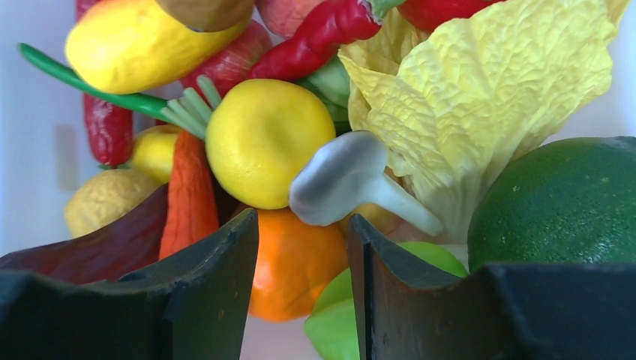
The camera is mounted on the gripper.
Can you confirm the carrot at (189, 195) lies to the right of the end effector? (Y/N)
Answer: N.
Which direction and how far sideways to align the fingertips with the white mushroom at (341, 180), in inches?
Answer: 0.7 in to the right.
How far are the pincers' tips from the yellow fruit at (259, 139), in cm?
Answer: Roughly 4.5 cm.
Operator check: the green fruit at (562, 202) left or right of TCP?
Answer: Right.
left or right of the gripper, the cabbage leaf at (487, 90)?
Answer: Right.
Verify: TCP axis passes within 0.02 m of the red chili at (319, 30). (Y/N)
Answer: N.
